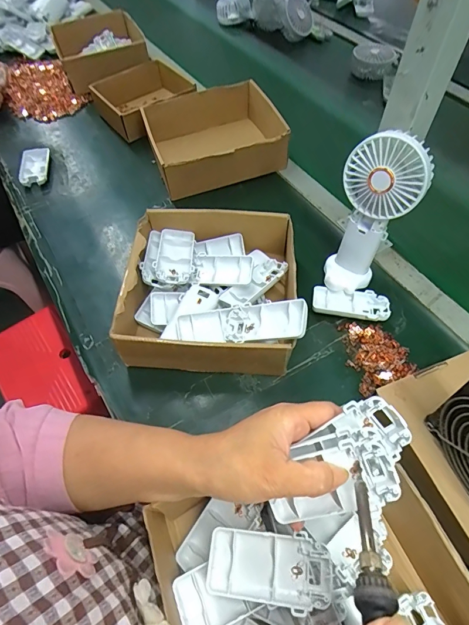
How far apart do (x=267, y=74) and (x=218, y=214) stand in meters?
0.62

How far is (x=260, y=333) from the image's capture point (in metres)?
0.40

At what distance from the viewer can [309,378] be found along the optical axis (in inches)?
17.19

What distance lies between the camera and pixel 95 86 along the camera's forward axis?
2.333 ft

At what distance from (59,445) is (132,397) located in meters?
0.12

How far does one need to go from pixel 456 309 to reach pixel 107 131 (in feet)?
2.20

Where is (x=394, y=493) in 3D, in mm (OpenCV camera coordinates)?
(108, 123, 252)

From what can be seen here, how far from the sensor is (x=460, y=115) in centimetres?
64.1

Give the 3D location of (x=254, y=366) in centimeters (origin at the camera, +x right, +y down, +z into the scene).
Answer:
(2.3, 6.2, 42.5)

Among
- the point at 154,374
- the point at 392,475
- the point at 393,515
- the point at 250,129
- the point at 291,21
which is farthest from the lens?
the point at 291,21

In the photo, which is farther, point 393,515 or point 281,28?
point 281,28

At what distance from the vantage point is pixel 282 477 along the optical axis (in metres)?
0.25

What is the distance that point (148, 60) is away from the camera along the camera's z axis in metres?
0.73

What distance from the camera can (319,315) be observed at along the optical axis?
47.6 cm

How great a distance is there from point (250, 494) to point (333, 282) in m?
0.31

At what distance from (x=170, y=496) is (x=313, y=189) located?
0.50 meters

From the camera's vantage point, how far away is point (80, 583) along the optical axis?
0.23m

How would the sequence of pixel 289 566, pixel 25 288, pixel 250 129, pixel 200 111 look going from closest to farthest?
pixel 289 566, pixel 200 111, pixel 250 129, pixel 25 288

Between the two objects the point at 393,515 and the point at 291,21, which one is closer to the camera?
the point at 393,515

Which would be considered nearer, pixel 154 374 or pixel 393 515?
pixel 393 515

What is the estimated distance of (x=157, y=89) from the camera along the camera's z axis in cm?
79.5

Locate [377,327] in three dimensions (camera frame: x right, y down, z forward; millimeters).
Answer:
(178, 19, 462)
